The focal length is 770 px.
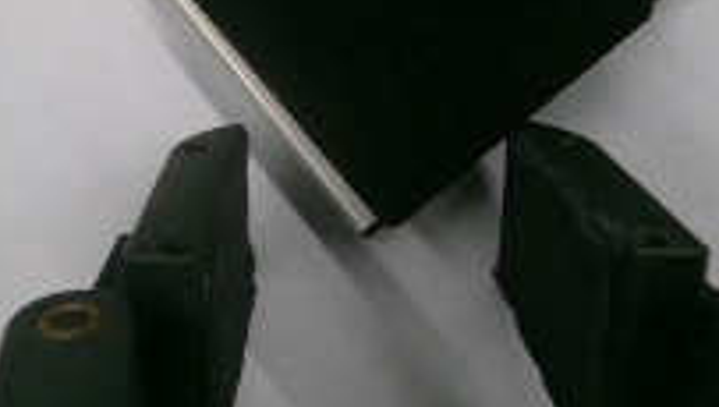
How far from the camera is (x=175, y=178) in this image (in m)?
0.081

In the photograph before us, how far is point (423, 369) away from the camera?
11.2cm

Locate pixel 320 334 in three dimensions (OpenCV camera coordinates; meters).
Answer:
(-0.006, 0.018, 0.112)

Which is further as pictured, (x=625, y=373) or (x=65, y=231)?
(x=65, y=231)

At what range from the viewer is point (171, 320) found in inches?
2.69

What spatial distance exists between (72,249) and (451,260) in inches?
2.17

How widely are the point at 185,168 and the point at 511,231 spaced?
4.0 cm

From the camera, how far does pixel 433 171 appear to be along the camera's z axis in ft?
0.332

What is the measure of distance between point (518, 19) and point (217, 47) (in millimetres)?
43

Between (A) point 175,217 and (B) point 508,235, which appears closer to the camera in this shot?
(A) point 175,217

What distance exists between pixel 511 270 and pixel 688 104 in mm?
41

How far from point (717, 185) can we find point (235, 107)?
72 mm

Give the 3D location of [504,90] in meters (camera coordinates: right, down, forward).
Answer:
(0.019, -0.015, 0.105)

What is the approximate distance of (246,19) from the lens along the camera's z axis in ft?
0.350

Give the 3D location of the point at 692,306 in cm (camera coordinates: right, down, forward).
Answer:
(2.9, 0.9, 7.1)

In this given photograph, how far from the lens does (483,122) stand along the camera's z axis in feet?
0.334

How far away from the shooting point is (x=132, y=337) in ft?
0.211

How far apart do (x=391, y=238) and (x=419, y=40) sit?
2.9 centimetres

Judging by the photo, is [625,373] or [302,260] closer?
[625,373]

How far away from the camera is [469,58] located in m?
0.106

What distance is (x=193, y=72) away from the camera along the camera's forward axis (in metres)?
0.114
